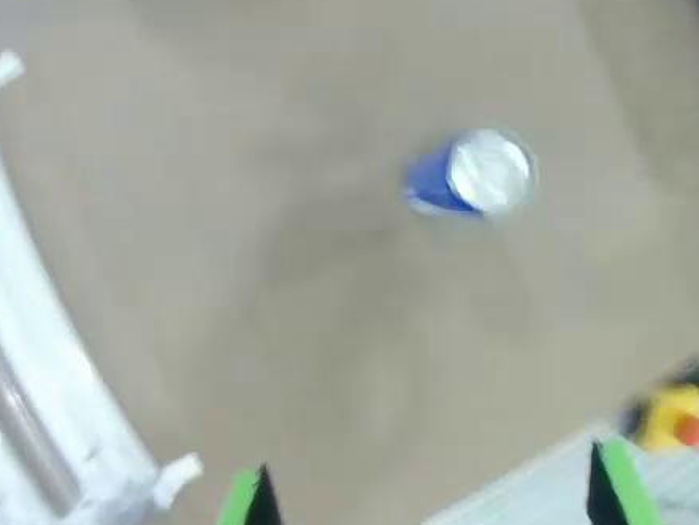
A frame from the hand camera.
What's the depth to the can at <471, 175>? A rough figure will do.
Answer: 30 cm
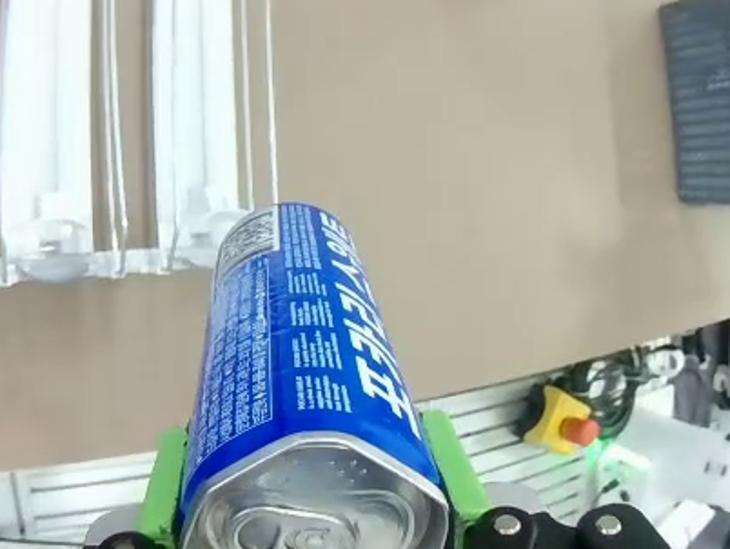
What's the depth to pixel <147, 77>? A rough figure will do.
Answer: 47 cm
